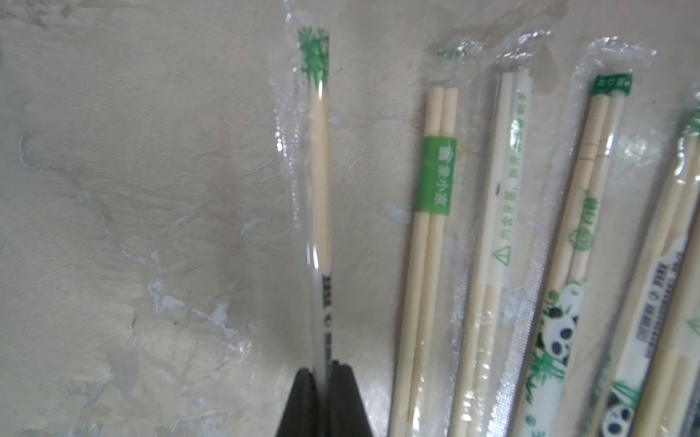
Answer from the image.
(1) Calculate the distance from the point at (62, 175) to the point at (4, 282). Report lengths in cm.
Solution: 5.2
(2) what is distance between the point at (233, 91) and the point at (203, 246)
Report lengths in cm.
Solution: 6.1
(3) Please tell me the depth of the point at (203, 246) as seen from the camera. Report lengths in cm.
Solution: 13.0
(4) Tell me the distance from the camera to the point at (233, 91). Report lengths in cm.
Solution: 12.7
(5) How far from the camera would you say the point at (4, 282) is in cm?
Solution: 13.2
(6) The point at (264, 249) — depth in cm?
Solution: 12.9
